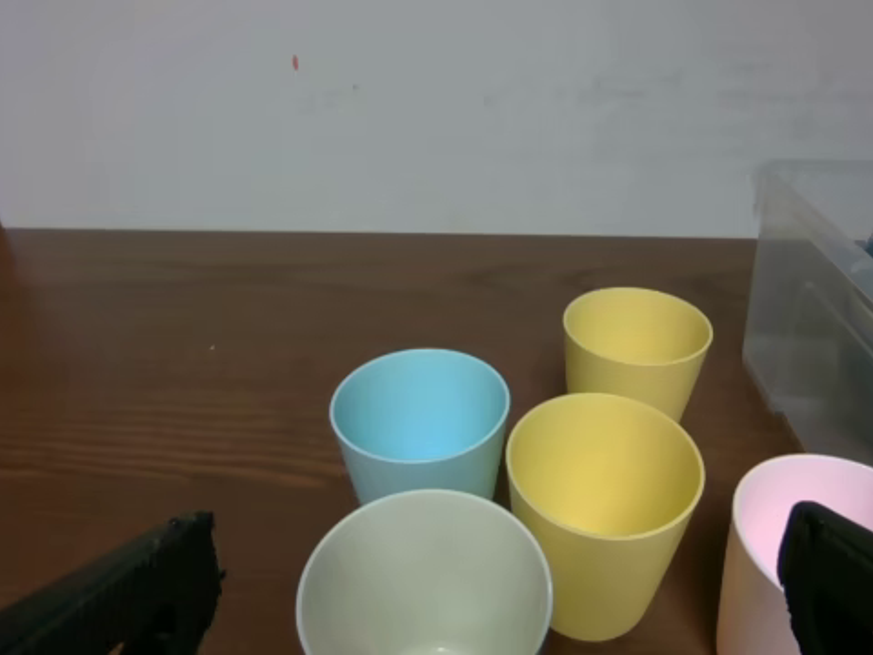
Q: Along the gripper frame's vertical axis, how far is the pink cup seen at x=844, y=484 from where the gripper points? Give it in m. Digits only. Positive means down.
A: 0.08
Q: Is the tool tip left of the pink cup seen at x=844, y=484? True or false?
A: True
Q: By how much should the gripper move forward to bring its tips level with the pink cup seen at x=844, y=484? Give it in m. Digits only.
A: 0.10
